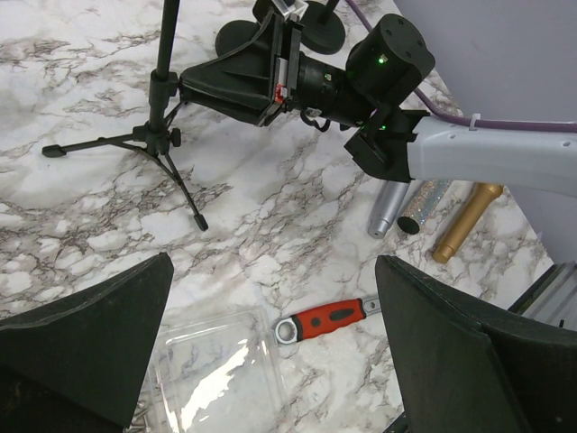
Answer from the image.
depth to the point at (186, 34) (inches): 20.8
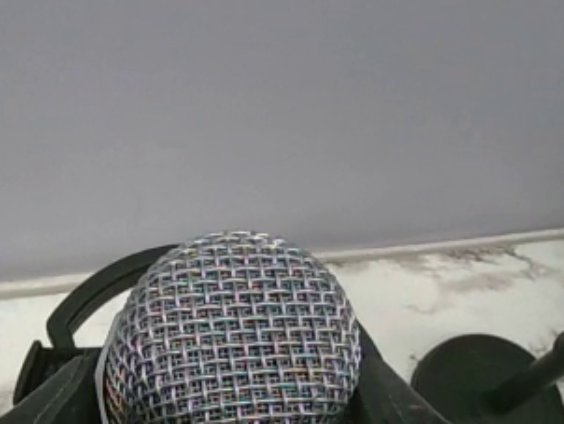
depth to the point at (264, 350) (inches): 4.5
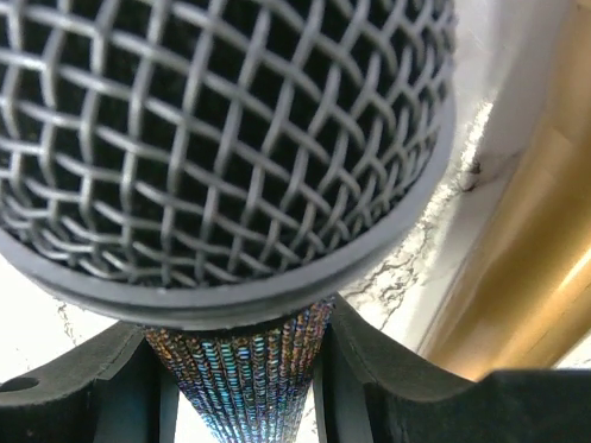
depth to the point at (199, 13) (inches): 1.7
